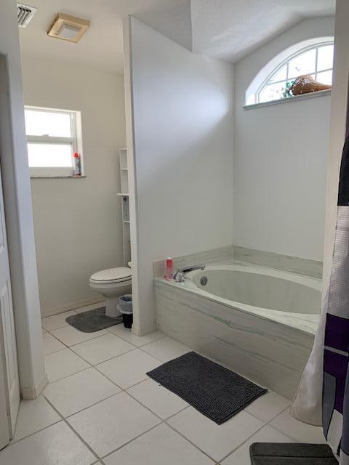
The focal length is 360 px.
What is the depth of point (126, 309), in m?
3.064
